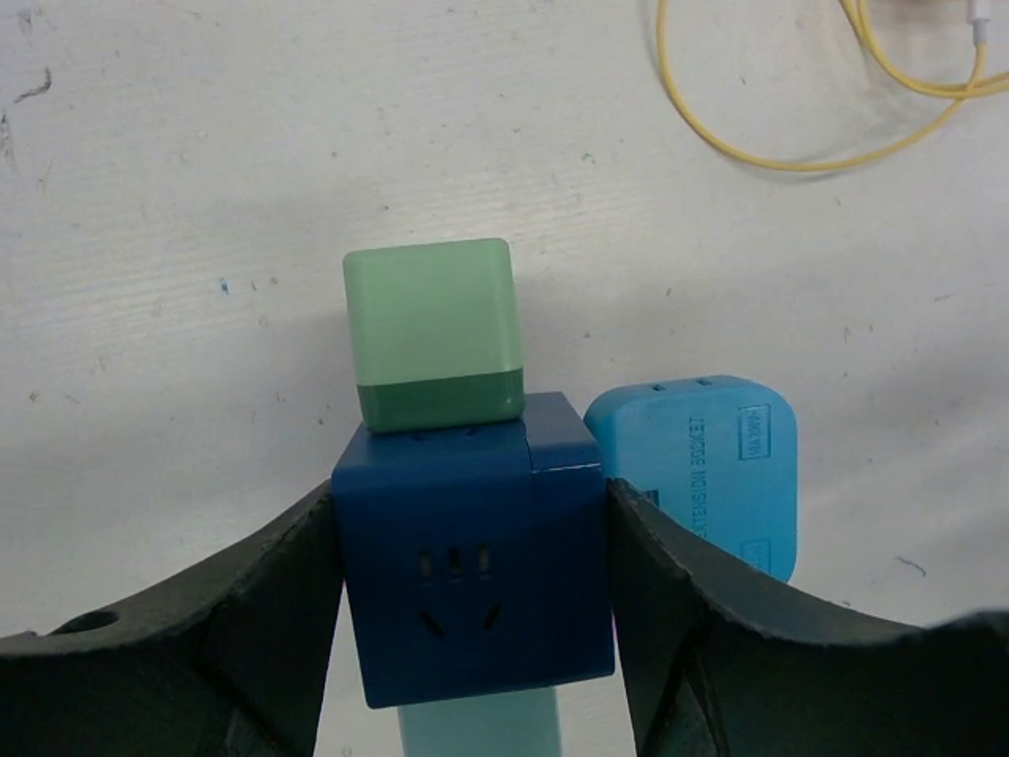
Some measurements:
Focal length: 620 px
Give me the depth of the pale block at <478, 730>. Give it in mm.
158 millimeters.
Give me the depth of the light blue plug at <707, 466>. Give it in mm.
156 millimeters.
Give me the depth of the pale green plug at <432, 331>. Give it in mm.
136 millimeters.
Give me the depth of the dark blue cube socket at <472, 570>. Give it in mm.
132 millimeters.
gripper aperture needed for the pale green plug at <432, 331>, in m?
0.037 meters.
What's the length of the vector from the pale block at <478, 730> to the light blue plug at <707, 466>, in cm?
9.0 centimeters.
